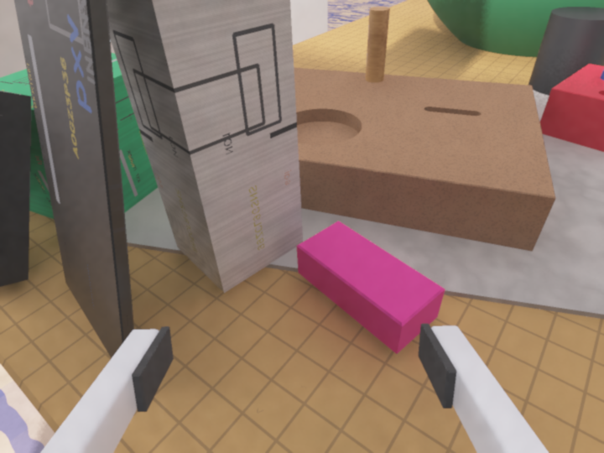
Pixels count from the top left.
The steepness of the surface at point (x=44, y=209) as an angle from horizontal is 90 degrees.
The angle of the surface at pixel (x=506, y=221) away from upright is 0 degrees.
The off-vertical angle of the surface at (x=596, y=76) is 88 degrees.
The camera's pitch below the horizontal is 39 degrees.
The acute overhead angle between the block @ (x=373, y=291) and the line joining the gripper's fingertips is 50 degrees.
